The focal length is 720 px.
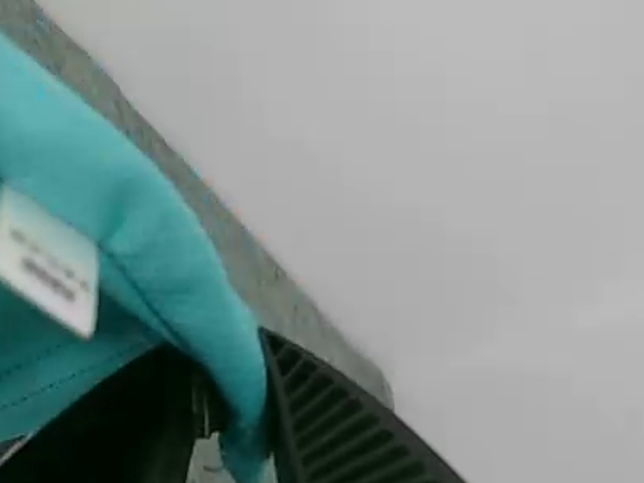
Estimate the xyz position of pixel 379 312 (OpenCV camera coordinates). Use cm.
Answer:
(5.4, 6.7, 69.3)

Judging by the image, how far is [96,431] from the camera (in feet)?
0.321

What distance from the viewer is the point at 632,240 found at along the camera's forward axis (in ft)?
1.934

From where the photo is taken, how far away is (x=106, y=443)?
0.096m

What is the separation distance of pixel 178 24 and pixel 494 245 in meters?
0.313

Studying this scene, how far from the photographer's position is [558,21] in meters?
0.468

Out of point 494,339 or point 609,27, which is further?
point 494,339

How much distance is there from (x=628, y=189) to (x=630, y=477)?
0.313 metres

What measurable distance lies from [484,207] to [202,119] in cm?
23.7

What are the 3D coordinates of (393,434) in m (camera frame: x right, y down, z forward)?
(0.010, 0.026, 0.098)

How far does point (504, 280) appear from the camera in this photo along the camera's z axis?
2.105ft

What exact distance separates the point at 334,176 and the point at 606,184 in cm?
20.5

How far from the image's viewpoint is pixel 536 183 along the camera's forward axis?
0.562m

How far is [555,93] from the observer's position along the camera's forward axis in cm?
50.5

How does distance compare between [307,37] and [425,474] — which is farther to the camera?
[307,37]

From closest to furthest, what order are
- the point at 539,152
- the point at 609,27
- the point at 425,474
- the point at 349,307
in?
the point at 425,474, the point at 609,27, the point at 539,152, the point at 349,307

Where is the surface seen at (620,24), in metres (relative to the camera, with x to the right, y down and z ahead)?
(0.188, -0.137, 0.461)

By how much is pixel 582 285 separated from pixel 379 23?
29.8cm

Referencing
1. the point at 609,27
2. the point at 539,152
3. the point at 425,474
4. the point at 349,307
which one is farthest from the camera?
the point at 349,307

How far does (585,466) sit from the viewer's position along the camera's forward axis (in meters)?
0.719

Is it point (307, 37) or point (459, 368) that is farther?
point (459, 368)

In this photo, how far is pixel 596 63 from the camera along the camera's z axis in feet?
1.586

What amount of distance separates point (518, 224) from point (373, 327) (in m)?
0.189
